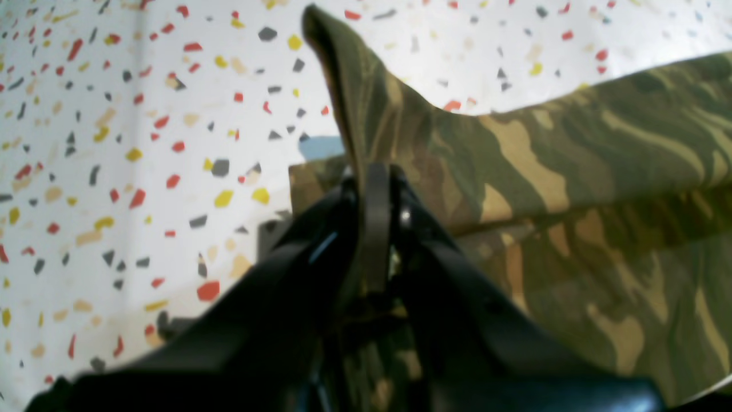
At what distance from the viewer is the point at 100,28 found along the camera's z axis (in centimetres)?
24.7

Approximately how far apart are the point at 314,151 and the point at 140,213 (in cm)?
12.3

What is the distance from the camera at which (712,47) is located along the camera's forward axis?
20.1cm

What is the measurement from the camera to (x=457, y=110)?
209 millimetres

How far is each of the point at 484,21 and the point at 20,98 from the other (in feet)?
1.18

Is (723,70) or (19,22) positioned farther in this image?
(19,22)

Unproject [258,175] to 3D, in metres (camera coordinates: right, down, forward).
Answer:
(-0.077, -0.023, 0.210)

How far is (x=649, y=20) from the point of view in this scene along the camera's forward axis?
0.21 m

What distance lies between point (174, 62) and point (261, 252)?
0.17m

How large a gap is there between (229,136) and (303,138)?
2.08 inches

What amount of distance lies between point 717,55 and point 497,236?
189 mm

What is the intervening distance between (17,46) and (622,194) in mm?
455

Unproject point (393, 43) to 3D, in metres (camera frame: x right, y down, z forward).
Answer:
(0.016, -0.122, 0.227)

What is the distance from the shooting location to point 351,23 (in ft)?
0.77

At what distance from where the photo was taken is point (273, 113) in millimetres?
220

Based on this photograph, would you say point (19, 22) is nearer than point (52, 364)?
No

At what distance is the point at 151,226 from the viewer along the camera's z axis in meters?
0.20

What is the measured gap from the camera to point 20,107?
233 millimetres

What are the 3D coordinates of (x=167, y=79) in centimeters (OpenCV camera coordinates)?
(-15.4, -9.8, 23.1)

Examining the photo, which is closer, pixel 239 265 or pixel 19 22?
pixel 239 265

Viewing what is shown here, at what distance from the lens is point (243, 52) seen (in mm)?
233
